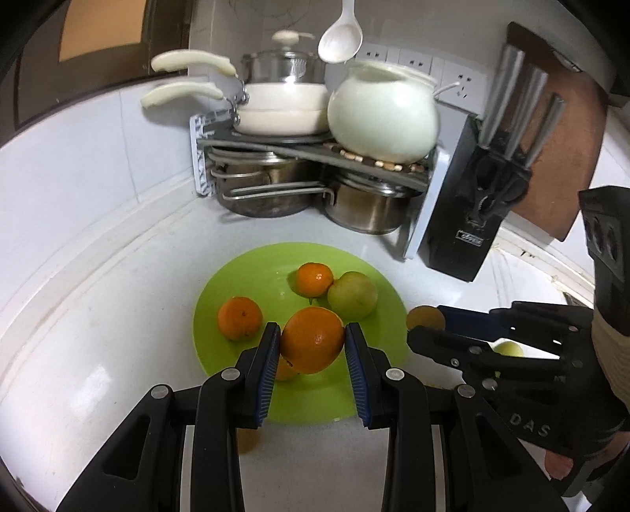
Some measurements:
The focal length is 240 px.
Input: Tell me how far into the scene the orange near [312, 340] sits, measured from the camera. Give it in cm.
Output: approximately 10.8 cm
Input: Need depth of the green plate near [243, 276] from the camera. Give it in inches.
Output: approximately 10.8 in
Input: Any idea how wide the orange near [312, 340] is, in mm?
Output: approximately 33 mm
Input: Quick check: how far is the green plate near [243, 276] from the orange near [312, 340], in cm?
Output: approximately 18.6 cm
